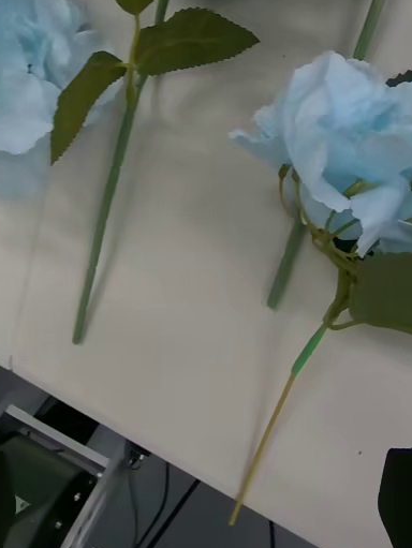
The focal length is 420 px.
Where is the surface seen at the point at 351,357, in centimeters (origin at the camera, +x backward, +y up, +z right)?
(-23.6, -4.6, 7.9)

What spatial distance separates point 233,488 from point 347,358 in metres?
0.121

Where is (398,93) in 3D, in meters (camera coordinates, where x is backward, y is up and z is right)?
(-0.158, 0.068, 0.072)

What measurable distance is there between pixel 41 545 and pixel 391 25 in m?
0.554

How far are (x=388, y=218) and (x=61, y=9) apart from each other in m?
0.184

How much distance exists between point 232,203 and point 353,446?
0.156 m

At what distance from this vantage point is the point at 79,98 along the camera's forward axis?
0.183m

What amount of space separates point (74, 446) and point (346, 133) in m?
0.523

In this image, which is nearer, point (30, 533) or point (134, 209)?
point (134, 209)

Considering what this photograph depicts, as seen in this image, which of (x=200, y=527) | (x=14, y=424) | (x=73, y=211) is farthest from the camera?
(x=200, y=527)

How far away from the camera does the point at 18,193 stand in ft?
0.691

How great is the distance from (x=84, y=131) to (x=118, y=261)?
0.081 m

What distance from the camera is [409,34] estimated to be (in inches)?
7.36

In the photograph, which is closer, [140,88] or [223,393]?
[140,88]

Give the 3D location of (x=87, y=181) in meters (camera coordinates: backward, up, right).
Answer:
(-0.253, 0.057, -0.073)

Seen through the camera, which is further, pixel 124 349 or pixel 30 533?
pixel 30 533

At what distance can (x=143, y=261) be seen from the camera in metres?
0.257

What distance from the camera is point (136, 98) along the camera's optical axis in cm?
22.4

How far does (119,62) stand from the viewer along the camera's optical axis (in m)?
0.184

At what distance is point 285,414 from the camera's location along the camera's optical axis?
0.257m

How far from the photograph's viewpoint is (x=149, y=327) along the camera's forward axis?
269mm

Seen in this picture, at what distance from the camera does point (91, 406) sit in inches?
11.85

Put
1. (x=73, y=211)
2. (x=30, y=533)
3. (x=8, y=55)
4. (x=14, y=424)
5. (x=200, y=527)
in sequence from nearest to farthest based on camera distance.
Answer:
(x=8, y=55), (x=73, y=211), (x=30, y=533), (x=14, y=424), (x=200, y=527)
